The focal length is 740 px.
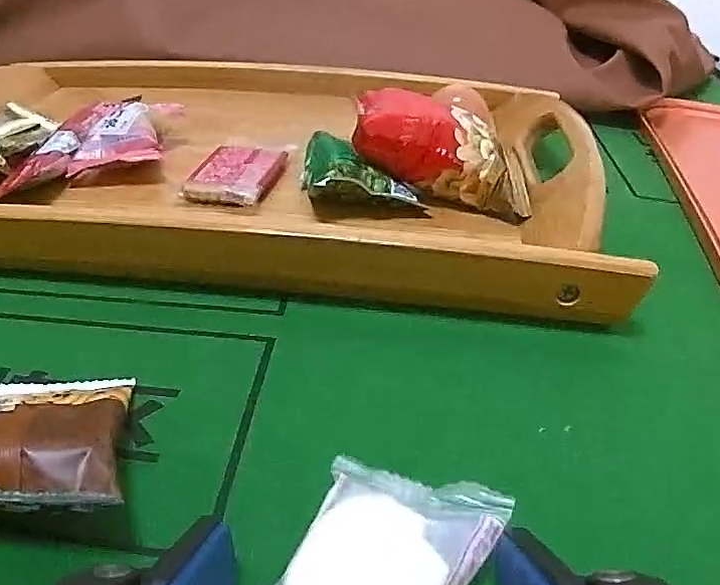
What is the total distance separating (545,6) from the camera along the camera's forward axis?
2.093ft

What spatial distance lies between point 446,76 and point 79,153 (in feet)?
0.803

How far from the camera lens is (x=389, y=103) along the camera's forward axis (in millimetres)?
311

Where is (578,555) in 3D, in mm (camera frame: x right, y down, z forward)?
(55, 65, 174)

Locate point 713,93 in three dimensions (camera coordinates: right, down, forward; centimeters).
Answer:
(34.7, -20.3, 66.9)

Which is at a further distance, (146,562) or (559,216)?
(559,216)

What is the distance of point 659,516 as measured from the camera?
0.186 meters

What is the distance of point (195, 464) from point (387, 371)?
7.1 cm

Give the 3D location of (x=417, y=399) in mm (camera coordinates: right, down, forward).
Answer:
(17, 32, 225)

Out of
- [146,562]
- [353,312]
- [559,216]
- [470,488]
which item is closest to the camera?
[146,562]

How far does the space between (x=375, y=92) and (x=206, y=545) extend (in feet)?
0.796

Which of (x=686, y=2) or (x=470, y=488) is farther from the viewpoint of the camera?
(x=686, y=2)

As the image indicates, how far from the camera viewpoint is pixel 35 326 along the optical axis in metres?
0.248

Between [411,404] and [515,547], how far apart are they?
0.336 feet

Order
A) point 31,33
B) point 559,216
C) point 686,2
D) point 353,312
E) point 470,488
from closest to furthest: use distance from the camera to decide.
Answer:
1. point 470,488
2. point 353,312
3. point 559,216
4. point 31,33
5. point 686,2

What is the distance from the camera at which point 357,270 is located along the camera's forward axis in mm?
261

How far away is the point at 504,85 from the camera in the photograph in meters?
0.468

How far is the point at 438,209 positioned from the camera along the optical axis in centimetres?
32.2

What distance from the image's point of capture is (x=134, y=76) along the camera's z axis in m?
0.478

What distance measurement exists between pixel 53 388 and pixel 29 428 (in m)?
0.036

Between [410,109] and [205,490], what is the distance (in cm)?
18.8

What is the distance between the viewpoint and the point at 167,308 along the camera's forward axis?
26.2 cm

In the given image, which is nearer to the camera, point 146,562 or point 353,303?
point 146,562
